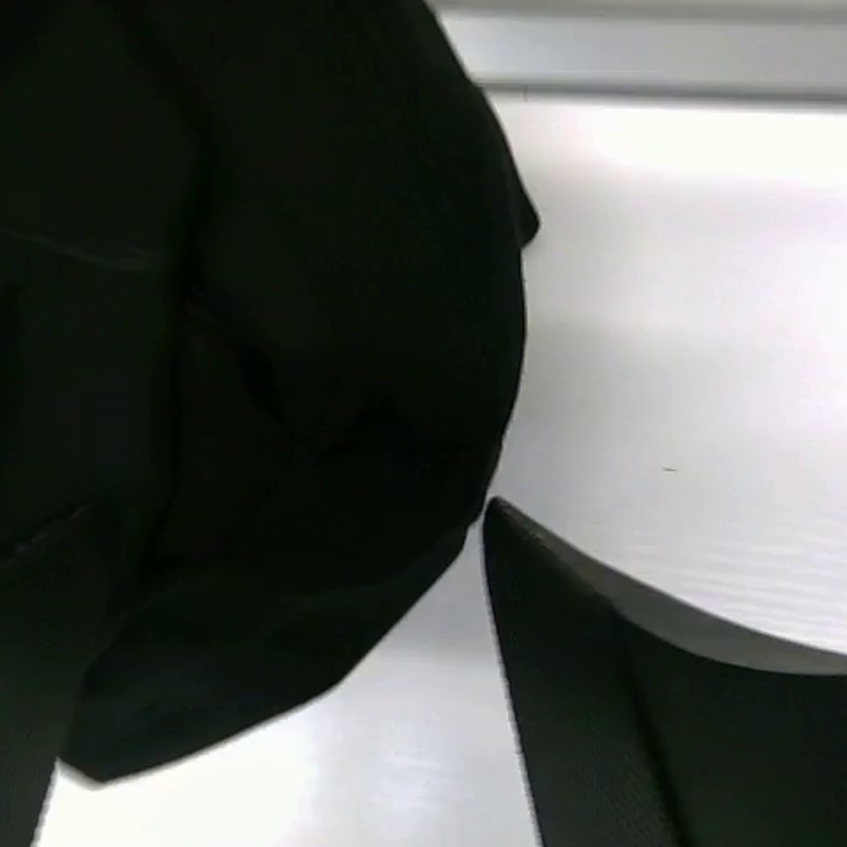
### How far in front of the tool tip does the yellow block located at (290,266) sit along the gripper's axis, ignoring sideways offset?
I don't see any yellow block in this image.

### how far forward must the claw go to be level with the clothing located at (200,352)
2.8 in from the fingertips.

